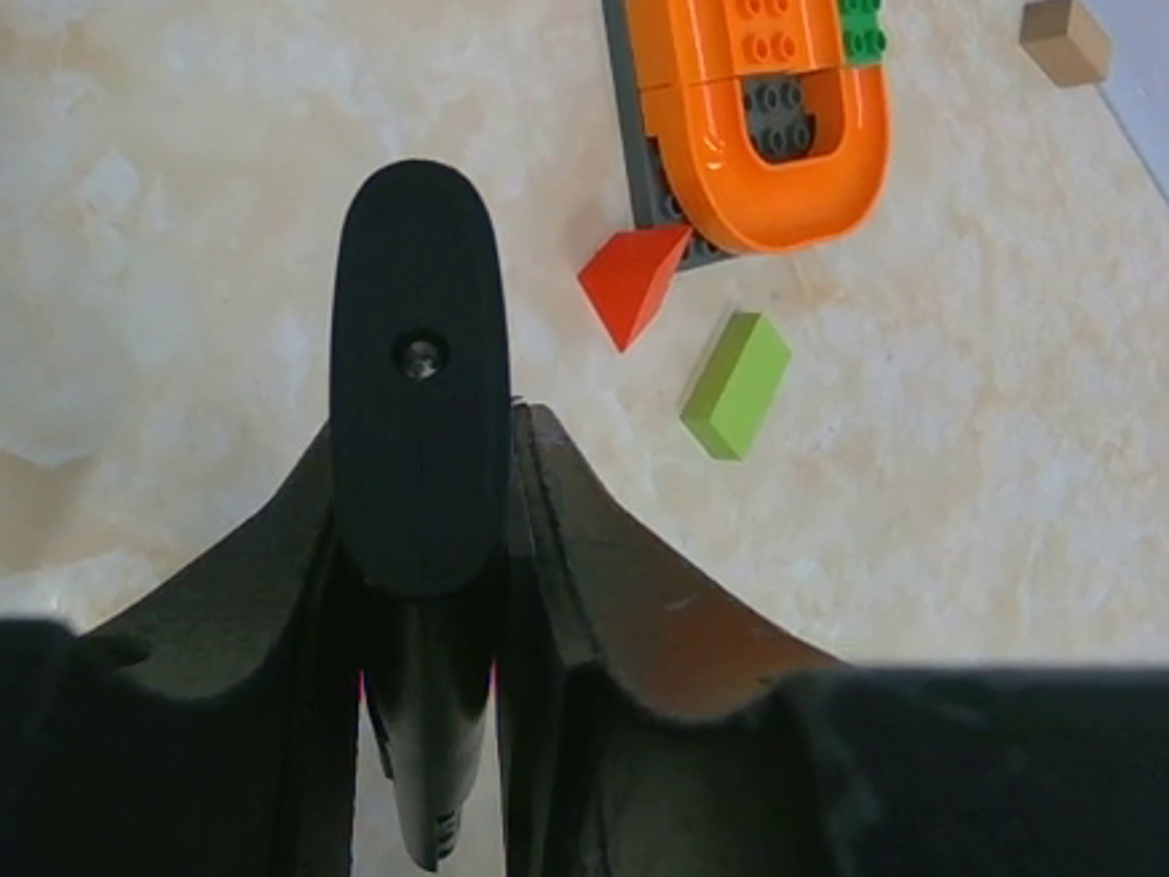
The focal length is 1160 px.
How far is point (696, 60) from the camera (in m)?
0.388
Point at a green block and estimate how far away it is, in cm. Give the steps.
Position in the image: (731, 397)
Endpoints: (707, 447), (769, 322)
Size in pixels = √((769 − 707)² + (447 − 322)²) = 140 px
Real size ≈ 5.3 cm
Depth = focal length × real size ÷ size in pixels = 1160 × 5.3 ÷ 140 = 43.9 cm
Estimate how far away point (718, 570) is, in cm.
42.8
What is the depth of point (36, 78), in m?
0.274
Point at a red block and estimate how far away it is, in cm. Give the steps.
Position in the image: (629, 271)
Endpoints: (600, 315), (675, 225)
Size in pixels = √((675 − 600)² + (315 − 225)²) = 117 px
Real size ≈ 3.9 cm
Depth = focal length × real size ÷ size in pixels = 1160 × 3.9 ÷ 117 = 38.7 cm
